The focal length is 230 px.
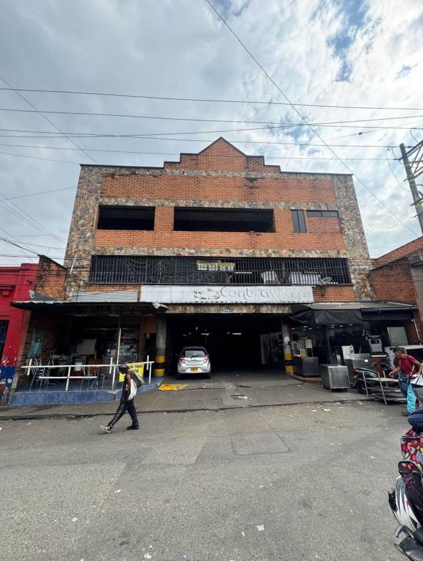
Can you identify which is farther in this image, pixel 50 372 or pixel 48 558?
pixel 50 372

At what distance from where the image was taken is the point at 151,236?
1444 cm

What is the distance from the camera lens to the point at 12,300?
32.7 feet

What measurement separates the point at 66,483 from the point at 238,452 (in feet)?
9.44

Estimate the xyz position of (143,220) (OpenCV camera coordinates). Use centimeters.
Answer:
(-495, -433, 1688)

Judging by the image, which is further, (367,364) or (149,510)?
(367,364)

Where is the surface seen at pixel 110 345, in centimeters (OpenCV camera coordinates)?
(-580, 369, 1334)

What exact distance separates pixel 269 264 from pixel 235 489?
12.6 metres

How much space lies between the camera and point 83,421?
270 inches

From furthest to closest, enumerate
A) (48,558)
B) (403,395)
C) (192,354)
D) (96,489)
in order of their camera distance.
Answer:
(192,354), (403,395), (96,489), (48,558)

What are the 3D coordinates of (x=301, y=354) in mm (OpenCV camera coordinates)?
(4947, 4071, 12883)

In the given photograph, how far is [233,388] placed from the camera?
1032cm

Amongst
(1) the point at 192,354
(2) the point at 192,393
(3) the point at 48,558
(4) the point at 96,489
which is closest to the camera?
(3) the point at 48,558

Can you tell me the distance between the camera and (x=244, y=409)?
737 cm

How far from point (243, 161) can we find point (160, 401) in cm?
1557

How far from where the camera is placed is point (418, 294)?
1241 cm

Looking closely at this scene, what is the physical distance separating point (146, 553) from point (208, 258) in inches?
508

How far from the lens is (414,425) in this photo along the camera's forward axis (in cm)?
204

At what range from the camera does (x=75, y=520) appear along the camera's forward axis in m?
2.77

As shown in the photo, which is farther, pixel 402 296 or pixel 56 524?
pixel 402 296

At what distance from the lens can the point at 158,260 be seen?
14250 mm

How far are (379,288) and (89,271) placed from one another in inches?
696

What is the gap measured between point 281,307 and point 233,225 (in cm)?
740
